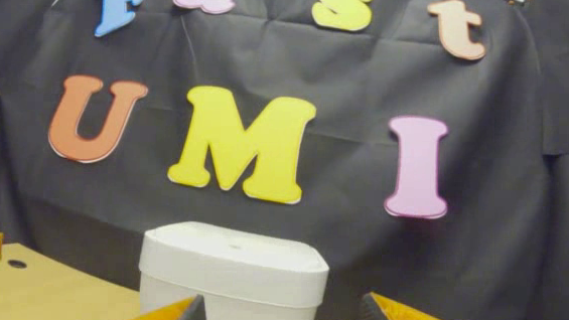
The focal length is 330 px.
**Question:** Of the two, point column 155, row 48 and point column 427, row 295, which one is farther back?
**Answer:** Point column 155, row 48.

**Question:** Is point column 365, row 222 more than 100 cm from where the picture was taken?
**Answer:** No.

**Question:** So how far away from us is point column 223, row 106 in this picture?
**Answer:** Approx. 84.9 cm.

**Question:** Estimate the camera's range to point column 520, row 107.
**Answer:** Approx. 76.2 cm.

